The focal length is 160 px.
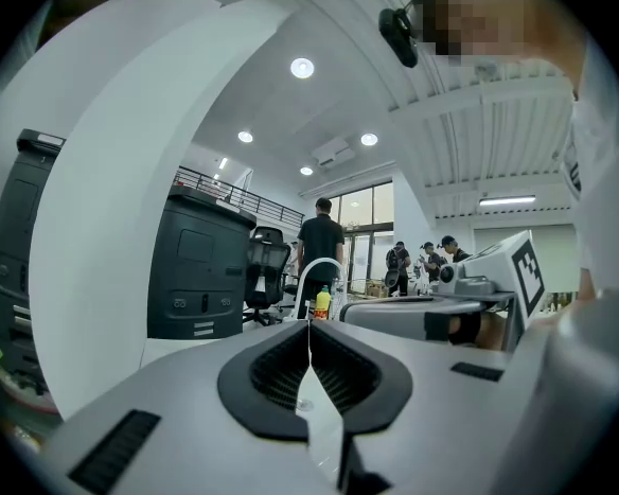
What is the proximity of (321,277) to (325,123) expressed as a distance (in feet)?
15.386

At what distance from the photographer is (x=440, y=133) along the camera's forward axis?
1453 mm

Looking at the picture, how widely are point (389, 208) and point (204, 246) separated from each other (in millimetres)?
6260

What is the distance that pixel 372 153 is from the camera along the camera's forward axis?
489.5 cm

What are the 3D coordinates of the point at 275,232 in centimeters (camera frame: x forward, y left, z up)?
(160.8, 35.4, 15.3)

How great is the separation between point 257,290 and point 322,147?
5418 mm

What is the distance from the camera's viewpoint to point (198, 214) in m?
0.599

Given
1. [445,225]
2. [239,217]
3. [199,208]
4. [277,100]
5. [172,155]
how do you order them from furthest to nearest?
[445,225] > [277,100] > [239,217] > [199,208] > [172,155]

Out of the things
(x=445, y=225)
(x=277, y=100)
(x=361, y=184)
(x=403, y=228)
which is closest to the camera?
(x=277, y=100)

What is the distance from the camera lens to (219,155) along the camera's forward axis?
201.82 inches

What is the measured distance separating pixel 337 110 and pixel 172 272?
5066mm

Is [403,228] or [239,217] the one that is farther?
[403,228]

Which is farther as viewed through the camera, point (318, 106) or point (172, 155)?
point (318, 106)

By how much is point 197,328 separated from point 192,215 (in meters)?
0.491

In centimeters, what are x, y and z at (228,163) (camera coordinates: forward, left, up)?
(549.1, 321.9, 332.7)

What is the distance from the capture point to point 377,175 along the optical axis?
5.831 metres

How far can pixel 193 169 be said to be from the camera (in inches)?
188.23

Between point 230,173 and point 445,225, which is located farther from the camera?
point 230,173

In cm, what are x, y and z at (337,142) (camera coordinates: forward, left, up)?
(477.7, -95.1, 356.5)

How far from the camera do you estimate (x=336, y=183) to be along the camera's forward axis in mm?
6942

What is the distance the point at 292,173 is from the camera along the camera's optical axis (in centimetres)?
668.0

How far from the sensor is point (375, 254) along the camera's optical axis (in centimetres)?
573.5

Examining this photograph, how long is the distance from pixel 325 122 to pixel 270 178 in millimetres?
3644
